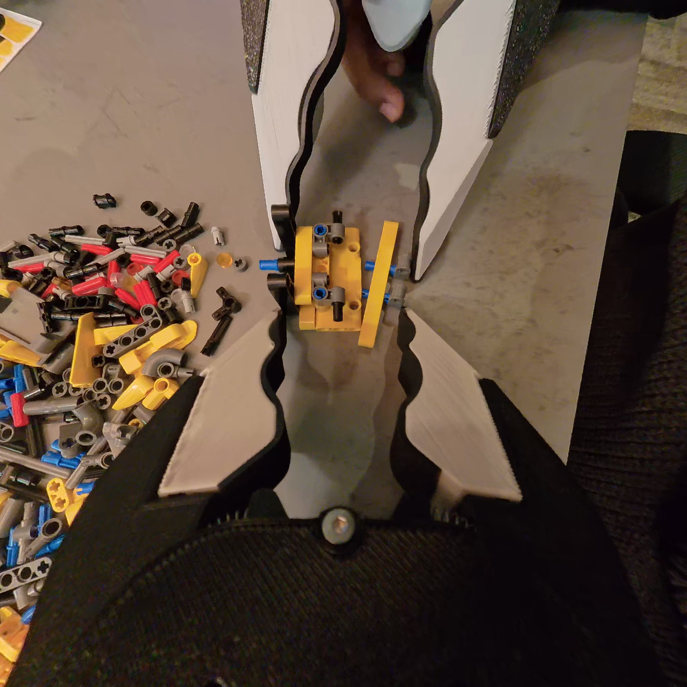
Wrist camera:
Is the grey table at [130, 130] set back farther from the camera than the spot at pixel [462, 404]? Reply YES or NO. YES
